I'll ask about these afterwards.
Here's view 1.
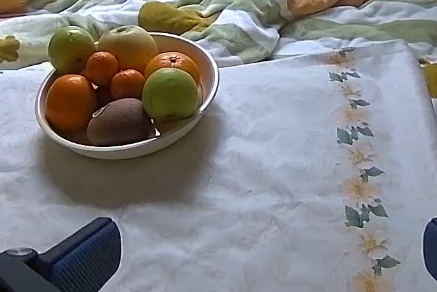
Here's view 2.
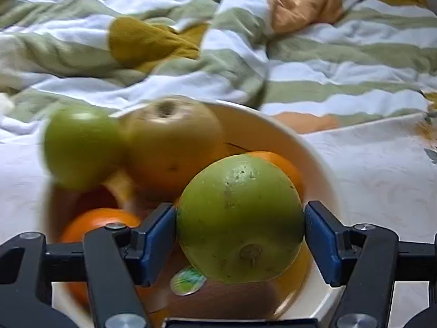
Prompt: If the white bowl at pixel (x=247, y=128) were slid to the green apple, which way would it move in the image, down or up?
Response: down

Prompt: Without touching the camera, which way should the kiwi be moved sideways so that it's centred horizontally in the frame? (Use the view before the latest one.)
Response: right

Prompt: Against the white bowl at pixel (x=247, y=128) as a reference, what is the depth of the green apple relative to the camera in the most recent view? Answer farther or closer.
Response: closer

